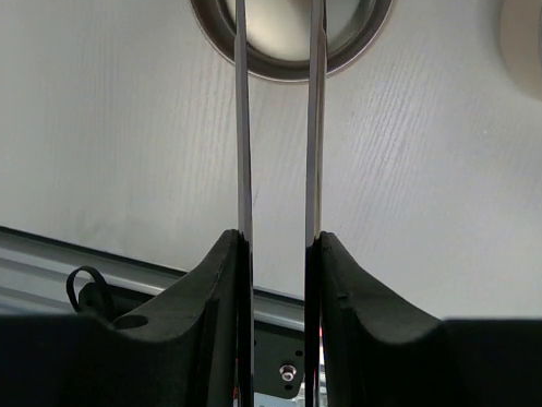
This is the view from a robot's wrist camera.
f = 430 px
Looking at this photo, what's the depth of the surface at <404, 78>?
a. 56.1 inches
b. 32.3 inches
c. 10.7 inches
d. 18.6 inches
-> c
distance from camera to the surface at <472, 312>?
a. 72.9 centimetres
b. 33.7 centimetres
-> b
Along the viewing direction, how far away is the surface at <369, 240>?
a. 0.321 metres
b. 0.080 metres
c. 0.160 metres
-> a
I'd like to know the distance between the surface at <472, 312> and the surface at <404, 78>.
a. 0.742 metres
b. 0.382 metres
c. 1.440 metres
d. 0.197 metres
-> d
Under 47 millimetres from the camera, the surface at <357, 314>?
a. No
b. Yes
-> a
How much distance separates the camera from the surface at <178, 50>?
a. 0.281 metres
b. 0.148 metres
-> a
